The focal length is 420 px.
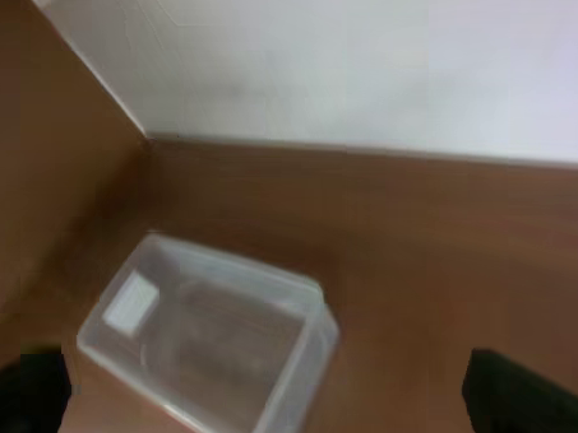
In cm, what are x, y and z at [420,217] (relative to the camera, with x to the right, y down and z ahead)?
(17.7, 0.1, 57.5)

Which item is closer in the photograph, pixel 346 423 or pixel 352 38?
pixel 346 423

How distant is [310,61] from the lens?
613mm

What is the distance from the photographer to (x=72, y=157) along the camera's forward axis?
927 mm

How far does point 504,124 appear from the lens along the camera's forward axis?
0.548 m

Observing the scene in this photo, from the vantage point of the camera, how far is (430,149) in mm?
641

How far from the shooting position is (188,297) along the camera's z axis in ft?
2.100

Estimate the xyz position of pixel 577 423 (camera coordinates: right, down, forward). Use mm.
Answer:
(43, 31, 65)

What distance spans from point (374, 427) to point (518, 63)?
0.428 m

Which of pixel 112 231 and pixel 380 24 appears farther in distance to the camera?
pixel 112 231

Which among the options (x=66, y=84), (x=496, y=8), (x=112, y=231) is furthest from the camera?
(x=66, y=84)

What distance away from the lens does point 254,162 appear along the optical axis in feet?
2.571

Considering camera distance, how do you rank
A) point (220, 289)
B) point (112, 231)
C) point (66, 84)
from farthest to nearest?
point (66, 84)
point (112, 231)
point (220, 289)

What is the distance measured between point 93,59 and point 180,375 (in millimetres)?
720

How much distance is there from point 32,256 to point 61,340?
0.289 meters

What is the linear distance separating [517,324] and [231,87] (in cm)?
57.1

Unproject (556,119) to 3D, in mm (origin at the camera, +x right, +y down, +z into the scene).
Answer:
(317, -116, 509)

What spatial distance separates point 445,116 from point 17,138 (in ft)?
2.690

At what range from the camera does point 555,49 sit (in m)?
0.448

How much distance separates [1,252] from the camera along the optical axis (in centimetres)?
82.6

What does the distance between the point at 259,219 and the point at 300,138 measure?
18.5cm

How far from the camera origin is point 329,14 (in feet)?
1.757

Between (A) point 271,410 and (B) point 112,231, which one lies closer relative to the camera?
(A) point 271,410
